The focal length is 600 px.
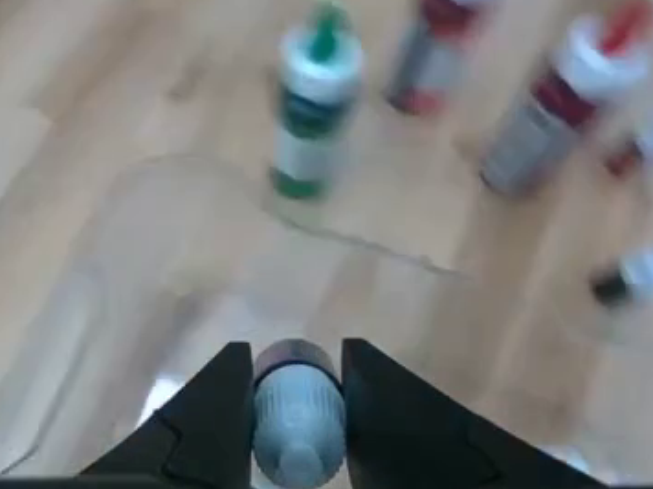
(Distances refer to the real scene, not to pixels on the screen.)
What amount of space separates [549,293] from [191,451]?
11.06 inches

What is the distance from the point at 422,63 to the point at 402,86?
2.3cm

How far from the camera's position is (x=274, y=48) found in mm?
353

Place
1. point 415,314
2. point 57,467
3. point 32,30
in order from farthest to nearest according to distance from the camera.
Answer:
point 32,30 > point 415,314 > point 57,467

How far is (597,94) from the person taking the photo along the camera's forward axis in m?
0.259

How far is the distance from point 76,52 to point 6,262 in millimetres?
133

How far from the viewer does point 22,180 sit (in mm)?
301

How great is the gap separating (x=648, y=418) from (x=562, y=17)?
239 millimetres

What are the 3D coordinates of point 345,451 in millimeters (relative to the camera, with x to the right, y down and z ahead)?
(3, 35, 100)

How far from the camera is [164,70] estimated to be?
33.8cm

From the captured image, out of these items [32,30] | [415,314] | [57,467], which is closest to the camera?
[57,467]

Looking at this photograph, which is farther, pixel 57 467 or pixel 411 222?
pixel 411 222

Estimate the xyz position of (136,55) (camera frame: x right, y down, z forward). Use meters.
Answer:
(-0.111, -0.110, 0.339)

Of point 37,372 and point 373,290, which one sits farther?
point 373,290

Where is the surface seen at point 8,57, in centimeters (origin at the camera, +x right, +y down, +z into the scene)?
(-18.5, -10.9, 32.8)

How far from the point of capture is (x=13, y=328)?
10.67 inches

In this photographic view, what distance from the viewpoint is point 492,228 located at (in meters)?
0.325

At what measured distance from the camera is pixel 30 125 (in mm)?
314

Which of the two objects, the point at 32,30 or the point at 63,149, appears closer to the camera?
the point at 63,149

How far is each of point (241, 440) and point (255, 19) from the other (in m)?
0.325

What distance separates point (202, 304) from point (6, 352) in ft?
0.319

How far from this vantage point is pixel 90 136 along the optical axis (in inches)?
12.43

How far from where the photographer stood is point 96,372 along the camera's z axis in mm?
268
